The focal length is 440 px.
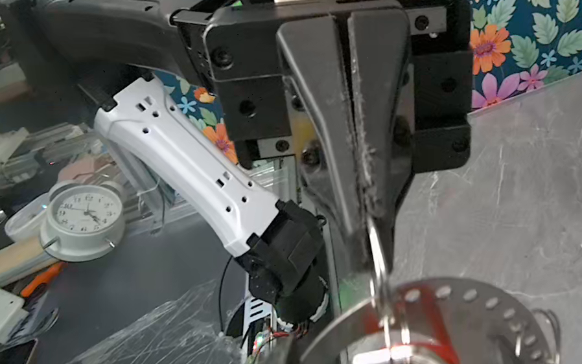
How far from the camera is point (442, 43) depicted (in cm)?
16.6

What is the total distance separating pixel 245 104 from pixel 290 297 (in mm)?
383

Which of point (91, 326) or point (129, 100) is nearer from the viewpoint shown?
point (129, 100)

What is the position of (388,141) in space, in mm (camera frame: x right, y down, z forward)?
(27, -10, 116)

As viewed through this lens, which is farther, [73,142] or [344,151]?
[73,142]

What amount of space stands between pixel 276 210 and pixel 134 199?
458mm

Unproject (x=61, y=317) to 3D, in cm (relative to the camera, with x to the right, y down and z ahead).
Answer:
(-31.8, 17.5, 76.5)

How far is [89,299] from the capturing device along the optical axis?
772 millimetres

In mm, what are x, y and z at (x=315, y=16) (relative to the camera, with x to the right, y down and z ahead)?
(9, -55, 150)

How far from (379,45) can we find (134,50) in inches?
10.38

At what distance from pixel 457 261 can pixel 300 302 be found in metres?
0.199

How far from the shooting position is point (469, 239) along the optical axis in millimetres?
558

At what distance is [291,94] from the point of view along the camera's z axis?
153 millimetres

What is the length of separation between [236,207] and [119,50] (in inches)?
7.39

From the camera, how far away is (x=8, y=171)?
4.044ft

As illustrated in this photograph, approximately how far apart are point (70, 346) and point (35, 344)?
0.194ft

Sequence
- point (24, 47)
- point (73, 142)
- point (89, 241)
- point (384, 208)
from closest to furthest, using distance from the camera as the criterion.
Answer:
point (384, 208)
point (24, 47)
point (89, 241)
point (73, 142)

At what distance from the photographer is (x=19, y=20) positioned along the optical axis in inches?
15.84

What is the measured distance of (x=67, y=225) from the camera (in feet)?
2.625

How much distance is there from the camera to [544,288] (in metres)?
0.473

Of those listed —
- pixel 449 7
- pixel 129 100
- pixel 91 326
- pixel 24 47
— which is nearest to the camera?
pixel 449 7

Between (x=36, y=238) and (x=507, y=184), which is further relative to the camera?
(x=36, y=238)

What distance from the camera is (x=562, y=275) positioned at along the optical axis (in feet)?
1.546
